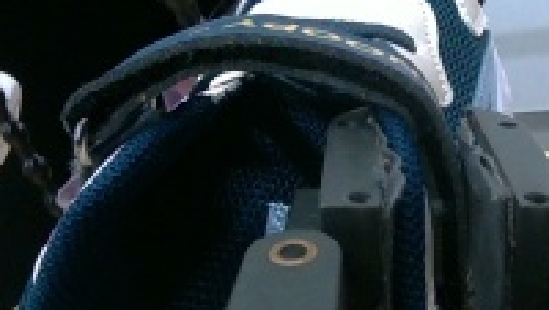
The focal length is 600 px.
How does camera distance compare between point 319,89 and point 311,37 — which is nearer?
point 311,37

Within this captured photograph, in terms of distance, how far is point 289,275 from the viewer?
68 millimetres

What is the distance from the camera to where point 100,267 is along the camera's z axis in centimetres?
10.8

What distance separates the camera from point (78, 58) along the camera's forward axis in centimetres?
135.9

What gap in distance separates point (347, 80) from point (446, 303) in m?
0.04

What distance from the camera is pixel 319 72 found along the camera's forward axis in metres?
0.10

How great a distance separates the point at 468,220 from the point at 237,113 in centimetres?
5.6

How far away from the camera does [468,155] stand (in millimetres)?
93

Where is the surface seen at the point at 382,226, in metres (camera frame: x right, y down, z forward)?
(0.014, 0.009, 0.076)

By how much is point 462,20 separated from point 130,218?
0.10 m

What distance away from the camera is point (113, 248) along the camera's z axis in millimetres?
111

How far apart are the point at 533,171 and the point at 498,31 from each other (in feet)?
5.93

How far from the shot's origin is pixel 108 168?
0.11m

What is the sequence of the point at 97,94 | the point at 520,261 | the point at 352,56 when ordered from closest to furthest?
the point at 520,261
the point at 352,56
the point at 97,94

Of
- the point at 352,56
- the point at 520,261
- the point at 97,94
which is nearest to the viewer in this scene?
the point at 520,261

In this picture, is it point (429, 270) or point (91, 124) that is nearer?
point (429, 270)

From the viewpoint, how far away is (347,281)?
7.7 cm

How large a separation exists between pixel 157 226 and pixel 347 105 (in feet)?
0.14

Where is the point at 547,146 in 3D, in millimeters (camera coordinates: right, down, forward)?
(828, -23, 1710)

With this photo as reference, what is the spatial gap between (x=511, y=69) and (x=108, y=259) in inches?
72.58

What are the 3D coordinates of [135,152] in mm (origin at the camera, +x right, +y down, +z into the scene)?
(-24, -1, 112)

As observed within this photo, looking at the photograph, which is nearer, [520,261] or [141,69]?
[520,261]

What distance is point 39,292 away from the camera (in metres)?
0.10
